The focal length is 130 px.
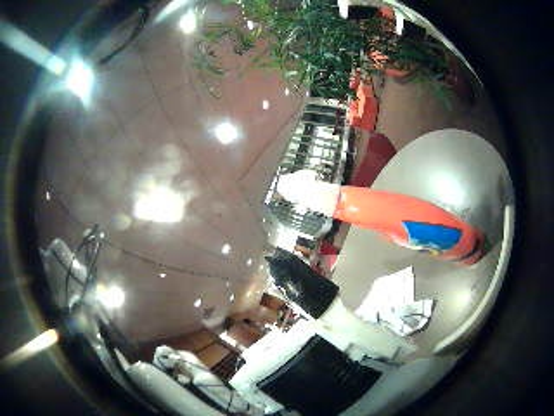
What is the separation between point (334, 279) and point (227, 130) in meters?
3.120

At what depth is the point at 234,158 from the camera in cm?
303.6

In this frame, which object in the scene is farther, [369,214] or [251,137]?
[251,137]

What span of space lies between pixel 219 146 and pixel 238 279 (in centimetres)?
459.9

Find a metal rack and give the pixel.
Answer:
[321,139]

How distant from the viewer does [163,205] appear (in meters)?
1.768

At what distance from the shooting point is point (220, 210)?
121.27 inches

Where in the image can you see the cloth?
(395, 299)

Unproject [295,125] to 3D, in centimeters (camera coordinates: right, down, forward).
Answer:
(92.6, -358.7, 543.8)

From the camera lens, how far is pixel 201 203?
252.6cm

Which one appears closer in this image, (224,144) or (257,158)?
(224,144)

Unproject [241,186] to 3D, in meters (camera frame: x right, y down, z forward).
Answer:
(-0.919, -0.500, 3.571)

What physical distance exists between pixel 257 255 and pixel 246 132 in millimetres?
4695

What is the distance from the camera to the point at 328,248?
204.6cm

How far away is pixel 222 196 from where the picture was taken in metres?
3.028

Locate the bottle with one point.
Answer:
(407, 221)

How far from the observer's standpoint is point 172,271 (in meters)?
2.068

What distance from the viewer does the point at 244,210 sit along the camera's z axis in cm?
402.2

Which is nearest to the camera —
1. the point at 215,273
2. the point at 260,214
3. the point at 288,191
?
the point at 288,191

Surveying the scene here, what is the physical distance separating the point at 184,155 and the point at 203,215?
131.3 cm
